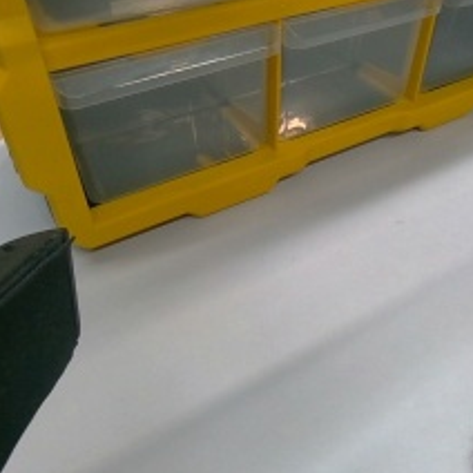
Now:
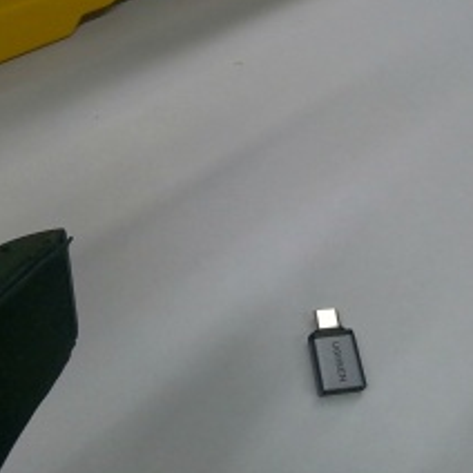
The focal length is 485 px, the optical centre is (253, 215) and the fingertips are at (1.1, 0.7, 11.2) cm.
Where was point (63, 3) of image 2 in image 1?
[269, 171]
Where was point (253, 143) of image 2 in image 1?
[416, 289]
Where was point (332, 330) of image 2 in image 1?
out of view
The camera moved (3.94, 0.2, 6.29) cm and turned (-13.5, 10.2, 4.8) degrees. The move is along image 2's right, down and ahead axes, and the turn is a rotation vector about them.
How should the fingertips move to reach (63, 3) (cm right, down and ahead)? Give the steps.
Match in image 1: (269, 171)
Lens distortion: small
Without the rotation = (269, 171) rotated by (13.5, -10.2, -4.8) degrees = (171, 52)
Shift in x = 171 - 63 = 108 px
Pixels from centre = 171 - 253 = -82 px
Depth = (focal length * move right - pixels from centre * move ahead) / shift = (485 * 3.94 - (-82) * 6.29) / 108 = (1910.9 - (-515.78)) / 108 = 2426.68 / 108 = 22.5 cm
Right of the camera = (x - centre x) * depth / focal length = (63 - 253) * 22.5 / 485 = -8.8 cm
Down from the camera = (y - centre y) * depth / focal length = (3 - 215) * 22.5 / 485 = -9.8 cm
Offset = (right, down, depth) - fingertips = (-8.8, -9.8, 22.5) - (1.1, 0.7, 11.2) = (-9.9, -10.5, 11.3) cm
If I closed now, would that point be between the fingertips? no
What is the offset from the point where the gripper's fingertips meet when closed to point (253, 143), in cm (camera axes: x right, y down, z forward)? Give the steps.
Match in image 1: (416, 289)
Lens distortion: small
Without the rotation = (416, 289) rotated by (13.5, -10.2, -4.8) degrees = (324, 163)
Shift in x = 324 - 253 = 71 px
Pixels from centre = 324 - 253 = 71 px
Depth = (focal length * move right - pixels from centre * move ahead) / shift = (485 * 3.94 - 71 * 6.29) / 71 = (1910.9 - 446.59) / 71 = 1464.31 / 71 = 20.6 cm
Right of the camera = (x - centre x) * depth / focal length = (253 - 253) * 20.6 / 485 = 0.0 cm
Down from the camera = (y - centre y) * depth / focal length = (143 - 215) * 20.6 / 485 = -3.1 cm
Offset = (right, down, depth) - fingertips = (0.0, -3.1, 20.6) - (1.1, 0.7, 11.2) = (-1.1, -3.8, 9.4) cm
If I closed now, would that point be between the fingertips? no
